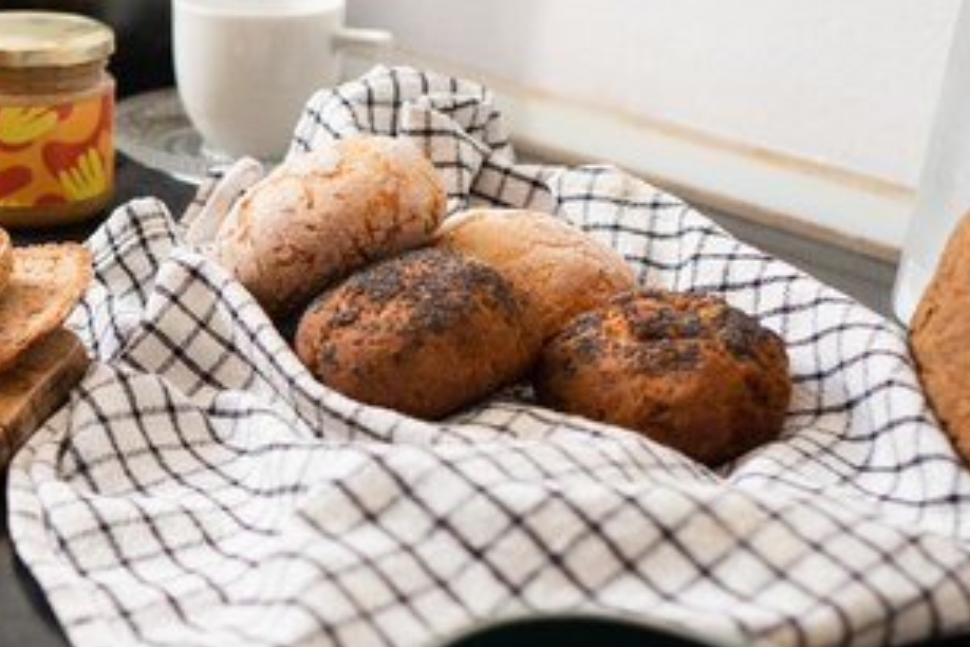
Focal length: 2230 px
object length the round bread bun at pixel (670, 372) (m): 0.093
